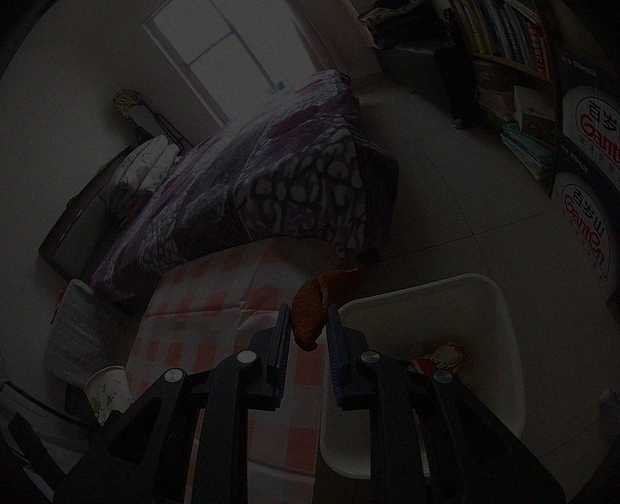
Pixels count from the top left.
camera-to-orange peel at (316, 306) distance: 121 millimetres
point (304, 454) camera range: 200 millimetres
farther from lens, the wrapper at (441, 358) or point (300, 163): point (300, 163)
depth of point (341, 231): 438 millimetres
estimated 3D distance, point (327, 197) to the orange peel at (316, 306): 328 millimetres
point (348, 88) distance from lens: 811 millimetres
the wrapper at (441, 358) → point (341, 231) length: 293 millimetres
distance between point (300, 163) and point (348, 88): 653 millimetres
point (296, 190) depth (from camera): 450 millimetres
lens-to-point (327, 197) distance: 422 millimetres
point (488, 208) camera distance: 546 millimetres
